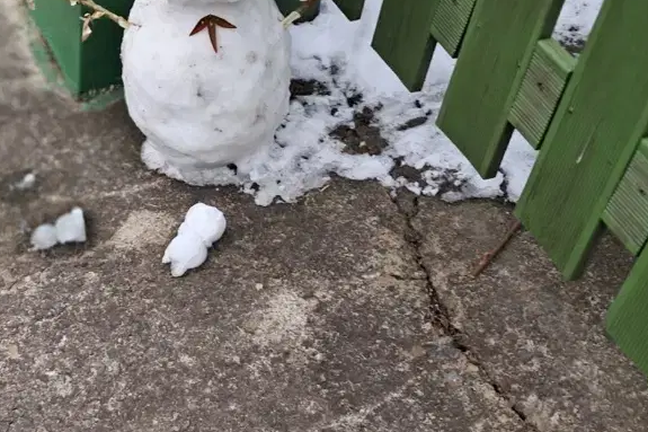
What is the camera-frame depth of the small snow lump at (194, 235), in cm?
208.2
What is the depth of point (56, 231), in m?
2.160
